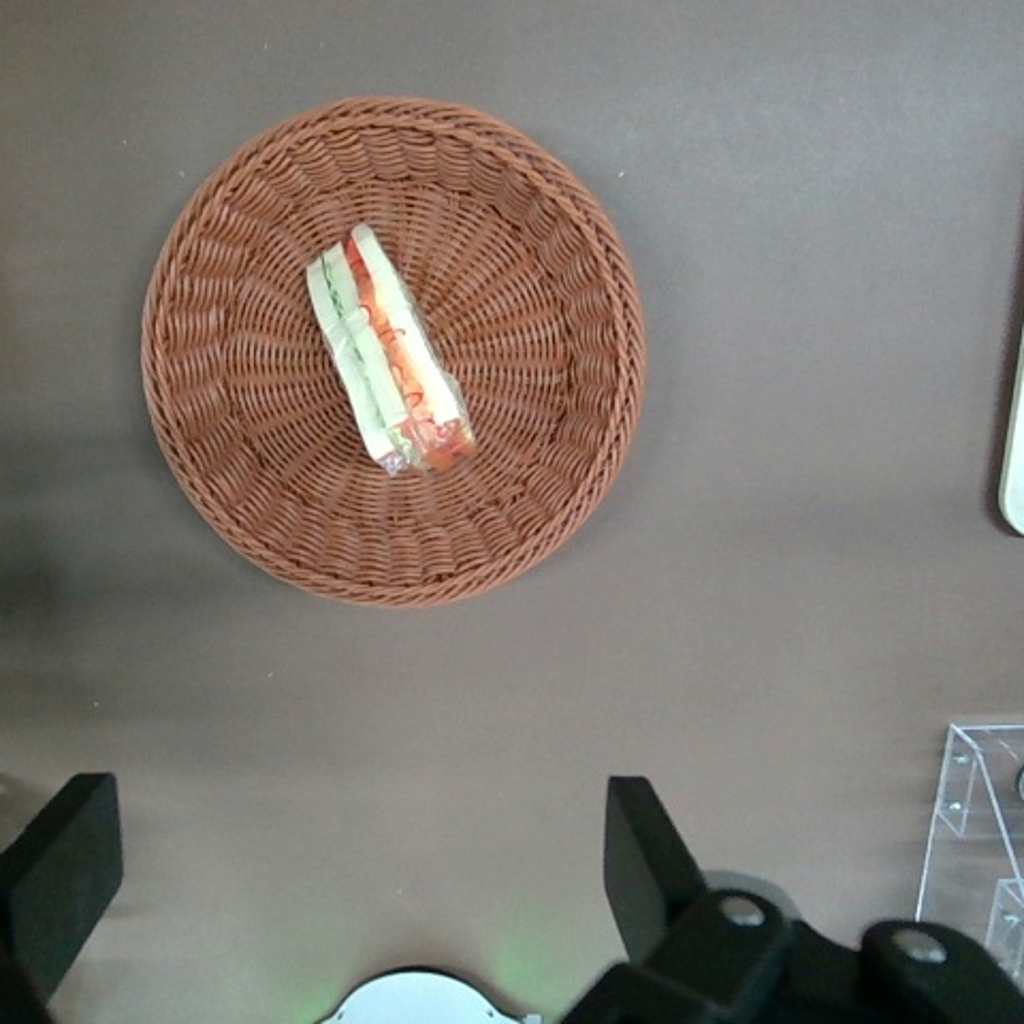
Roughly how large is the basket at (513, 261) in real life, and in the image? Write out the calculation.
Actual size ≈ 28.9 cm
Edge pixels: (393, 99), (393, 604)
Apparent size = 604 - 99 = 505 px
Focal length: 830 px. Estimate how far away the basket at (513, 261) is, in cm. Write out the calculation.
Distance = focal length × actual size / apparent size = 830 × 28.9 / 505 = 47.5 cm
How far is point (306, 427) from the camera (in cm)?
53.3
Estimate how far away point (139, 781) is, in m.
0.635
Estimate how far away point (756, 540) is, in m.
0.563
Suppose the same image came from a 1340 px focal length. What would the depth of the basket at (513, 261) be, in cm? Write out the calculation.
Distance = focal length × actual size / apparent size = 1340 × 28.9 / 505 = 76.7 cm
